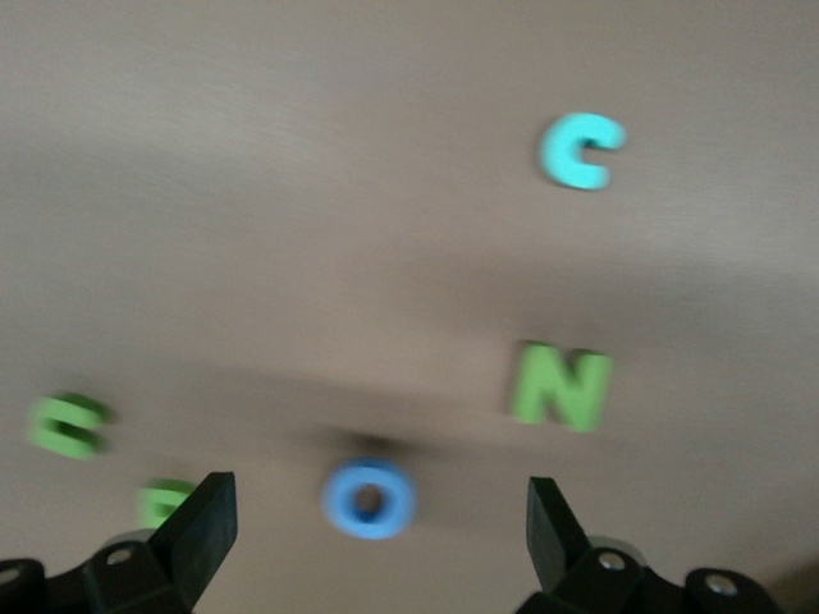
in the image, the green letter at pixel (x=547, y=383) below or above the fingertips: above
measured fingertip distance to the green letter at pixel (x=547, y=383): 2.9 in
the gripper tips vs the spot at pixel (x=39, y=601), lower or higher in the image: higher
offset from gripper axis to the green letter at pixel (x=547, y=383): right by 2.4 in, up by 1.3 in
